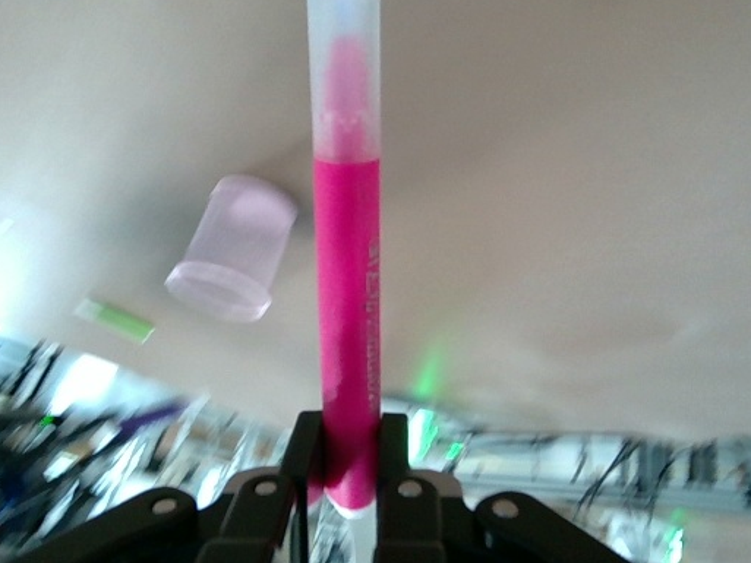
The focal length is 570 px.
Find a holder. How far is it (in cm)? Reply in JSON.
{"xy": [232, 250], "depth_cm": 48.8}
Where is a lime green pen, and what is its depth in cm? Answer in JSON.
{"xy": [116, 318], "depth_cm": 98.3}
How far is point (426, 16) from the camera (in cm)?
31.7
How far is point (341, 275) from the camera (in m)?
0.129
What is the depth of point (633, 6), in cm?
28.4
